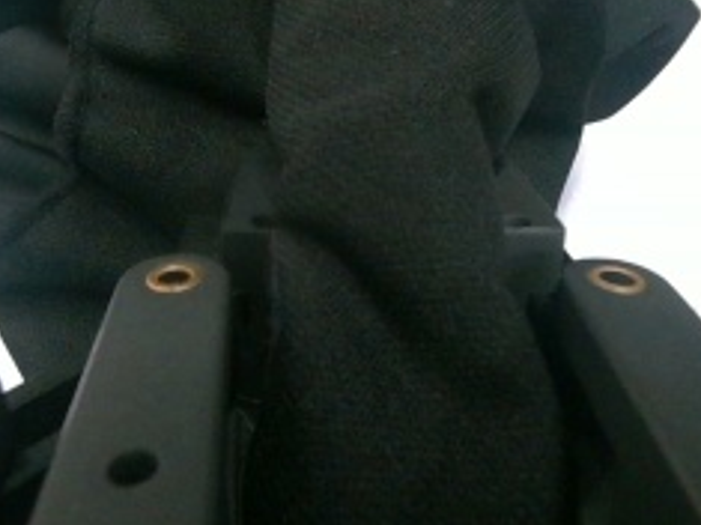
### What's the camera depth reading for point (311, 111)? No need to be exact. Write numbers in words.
Eighty-two millimetres

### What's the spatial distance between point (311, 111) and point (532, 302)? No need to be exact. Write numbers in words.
Thirty-seven millimetres

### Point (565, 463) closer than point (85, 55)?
Yes

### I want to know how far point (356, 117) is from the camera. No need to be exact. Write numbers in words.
Eighty millimetres

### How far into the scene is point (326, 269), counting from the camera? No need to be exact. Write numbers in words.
Seventy-seven millimetres

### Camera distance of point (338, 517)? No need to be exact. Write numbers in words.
Sixty-eight millimetres

